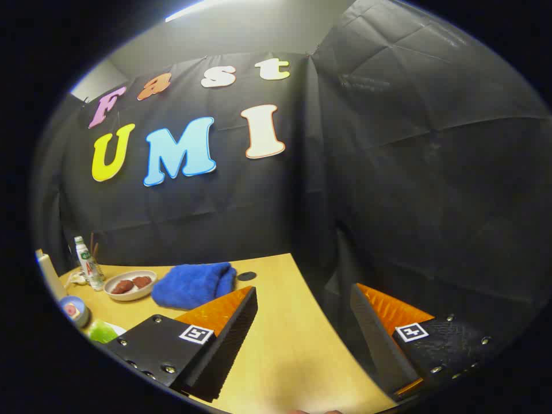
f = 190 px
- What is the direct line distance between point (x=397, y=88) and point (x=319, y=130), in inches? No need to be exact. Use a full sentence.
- The actual distance between point (x=397, y=88) and point (x=319, y=130) is close to 14 inches.
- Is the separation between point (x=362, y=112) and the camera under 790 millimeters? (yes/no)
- yes
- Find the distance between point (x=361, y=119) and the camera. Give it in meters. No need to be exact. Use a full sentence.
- In this image, the depth of point (x=361, y=119) is roughly 0.52 meters.
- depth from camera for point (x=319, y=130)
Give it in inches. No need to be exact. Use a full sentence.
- The camera is separated from point (x=319, y=130) by 26 inches.
